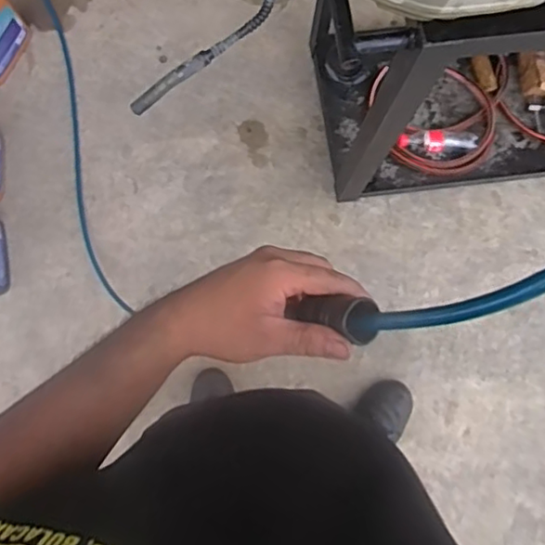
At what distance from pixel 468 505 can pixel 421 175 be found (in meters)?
0.756

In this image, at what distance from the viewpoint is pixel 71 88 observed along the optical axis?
1.541 m

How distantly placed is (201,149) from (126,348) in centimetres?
116.3

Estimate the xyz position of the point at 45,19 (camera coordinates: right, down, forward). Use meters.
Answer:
(-0.669, -0.735, 1.557)

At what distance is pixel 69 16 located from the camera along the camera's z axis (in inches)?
61.83

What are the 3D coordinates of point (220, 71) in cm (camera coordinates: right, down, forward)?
(-14.9, -57.7, 157.5)

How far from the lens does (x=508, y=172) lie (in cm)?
152.3

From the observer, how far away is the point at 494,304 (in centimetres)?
37.8

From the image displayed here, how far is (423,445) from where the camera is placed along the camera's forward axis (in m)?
1.481

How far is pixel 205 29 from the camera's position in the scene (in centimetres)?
152.1

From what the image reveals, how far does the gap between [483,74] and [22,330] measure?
53.33 inches

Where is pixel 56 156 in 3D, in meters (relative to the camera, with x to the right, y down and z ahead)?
(-0.584, -0.313, 1.507)

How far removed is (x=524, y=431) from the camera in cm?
146.9

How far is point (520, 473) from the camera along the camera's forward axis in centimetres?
146.5

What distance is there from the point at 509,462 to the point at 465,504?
0.448 ft

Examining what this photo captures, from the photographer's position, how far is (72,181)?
151.3cm

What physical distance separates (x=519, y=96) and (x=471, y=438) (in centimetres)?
85.1

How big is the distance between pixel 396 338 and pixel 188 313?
108.6 centimetres
